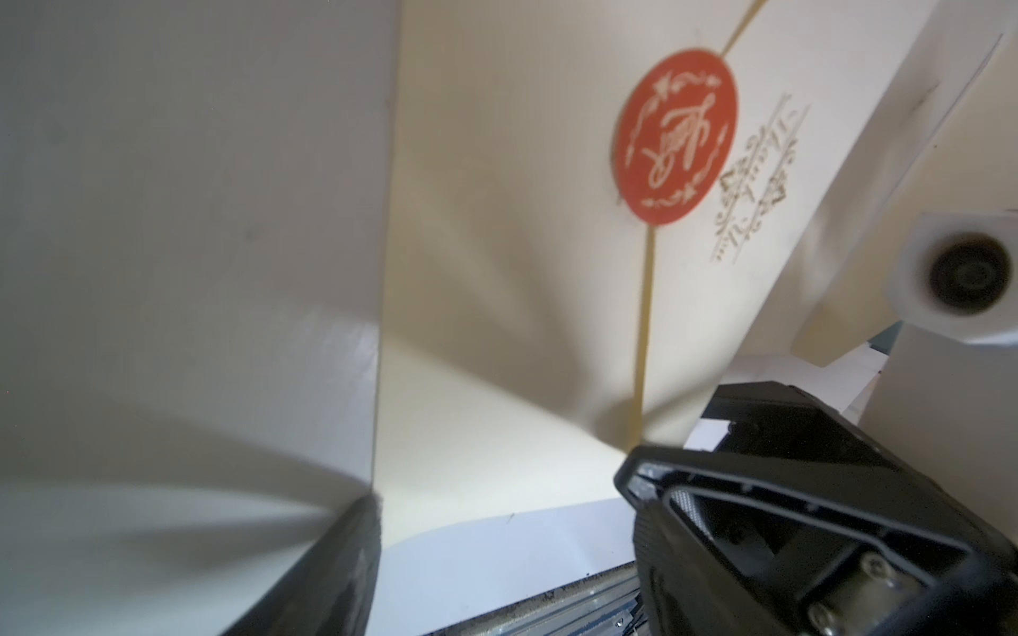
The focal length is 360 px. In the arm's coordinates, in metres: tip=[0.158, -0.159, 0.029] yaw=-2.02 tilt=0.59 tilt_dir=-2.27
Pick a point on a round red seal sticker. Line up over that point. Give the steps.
Round red seal sticker: at (676, 124)
Spot straight below the gripper: (476, 465)
Error right in the picture ≈ 0.047 m
Error up in the picture ≈ 0.084 m
Picture right, in the arm's axes = (cos(yaw), sin(yaw)) = (cos(-2.02), sin(-2.02)) = (-0.434, -0.901)
Picture up, in the arm's axes = (-sin(yaw), cos(yaw)) = (0.901, -0.434)
Move = error right × picture right + error up × picture up = 0.047 × (-0.434, -0.901) + 0.084 × (0.901, -0.434) = (0.055, -0.079) m
Target = tip + move = (0.158, -0.159) + (0.055, -0.079) = (0.213, -0.238) m
Length of the move = √(0.055² + (-0.079)²) = 0.096 m
Lined up before moving (within 0.02 m)? 0.096 ≥ 0.02, so no
